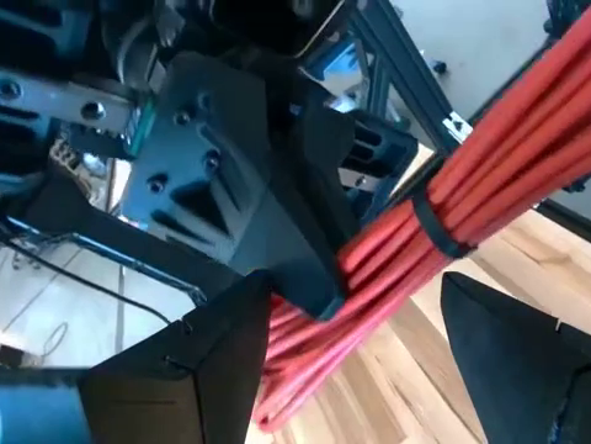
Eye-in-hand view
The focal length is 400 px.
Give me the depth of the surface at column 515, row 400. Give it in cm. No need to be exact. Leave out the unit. 7
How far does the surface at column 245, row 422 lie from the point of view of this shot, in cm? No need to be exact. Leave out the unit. 8
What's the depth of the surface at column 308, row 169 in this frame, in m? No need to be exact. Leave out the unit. 0.13
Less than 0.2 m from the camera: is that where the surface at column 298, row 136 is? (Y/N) Y
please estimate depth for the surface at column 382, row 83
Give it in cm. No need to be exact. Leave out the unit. 46
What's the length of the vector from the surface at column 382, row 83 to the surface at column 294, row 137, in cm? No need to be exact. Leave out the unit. 37
